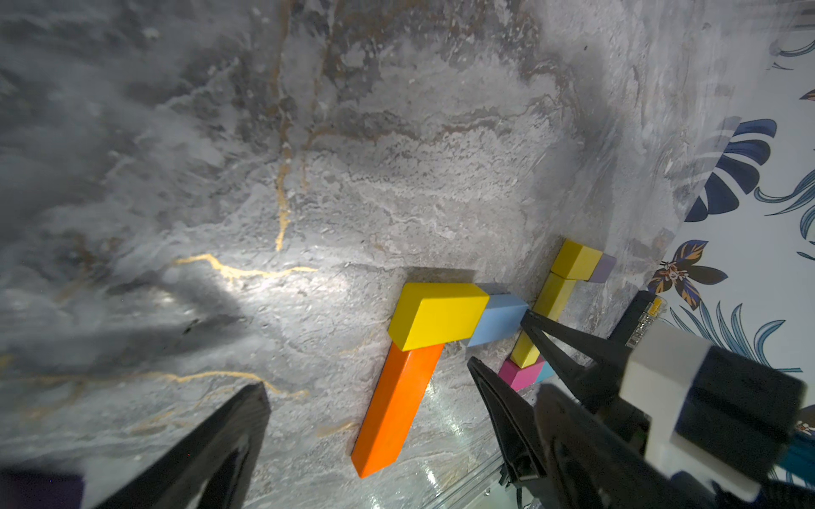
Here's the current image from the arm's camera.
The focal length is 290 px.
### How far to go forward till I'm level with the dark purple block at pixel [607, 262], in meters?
0.198

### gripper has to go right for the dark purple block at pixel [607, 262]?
Yes.

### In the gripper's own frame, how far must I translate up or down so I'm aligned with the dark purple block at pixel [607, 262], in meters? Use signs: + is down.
0.067

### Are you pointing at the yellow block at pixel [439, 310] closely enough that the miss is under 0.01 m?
No.

